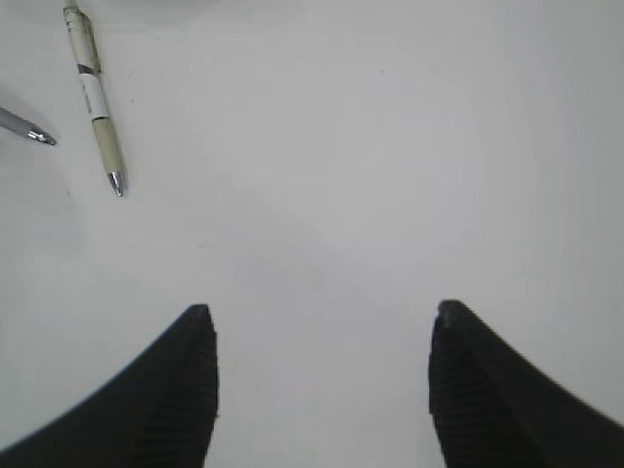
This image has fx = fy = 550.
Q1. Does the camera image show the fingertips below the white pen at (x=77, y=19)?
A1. Yes.

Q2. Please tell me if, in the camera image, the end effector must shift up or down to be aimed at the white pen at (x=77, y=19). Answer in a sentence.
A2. Per the wrist feed, pointing the jaws at the white pen at (x=77, y=19) needs a move up.

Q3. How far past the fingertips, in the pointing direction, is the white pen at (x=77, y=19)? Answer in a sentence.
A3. To be level with the white pen at (x=77, y=19), the gripper must still advance 316 millimetres.

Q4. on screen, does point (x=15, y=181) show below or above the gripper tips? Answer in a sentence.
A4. Point (x=15, y=181) appears above the gripper tips in the image.

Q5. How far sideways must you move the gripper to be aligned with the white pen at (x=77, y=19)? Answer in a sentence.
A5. The left-right offset of the white pen at (x=77, y=19) with respect to the end effector is 166 millimetres to the left.

